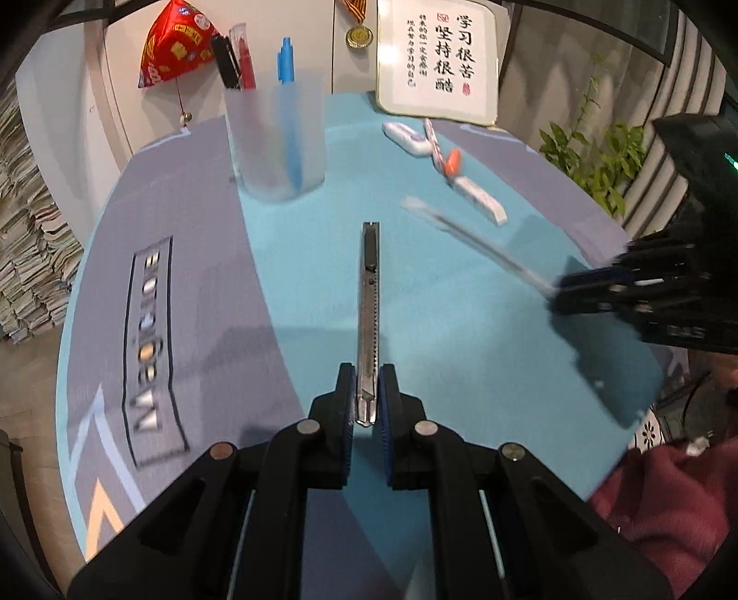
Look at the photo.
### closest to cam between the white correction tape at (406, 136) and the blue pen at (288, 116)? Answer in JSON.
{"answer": "blue pen"}

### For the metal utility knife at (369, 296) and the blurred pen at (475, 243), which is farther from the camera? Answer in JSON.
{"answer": "blurred pen"}

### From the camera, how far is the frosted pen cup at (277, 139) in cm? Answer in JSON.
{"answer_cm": 16.3}

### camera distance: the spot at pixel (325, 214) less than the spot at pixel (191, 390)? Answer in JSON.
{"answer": false}

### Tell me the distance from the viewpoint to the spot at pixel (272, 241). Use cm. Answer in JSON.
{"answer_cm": 18.1}

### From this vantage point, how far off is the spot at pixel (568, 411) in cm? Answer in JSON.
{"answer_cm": 12.3}

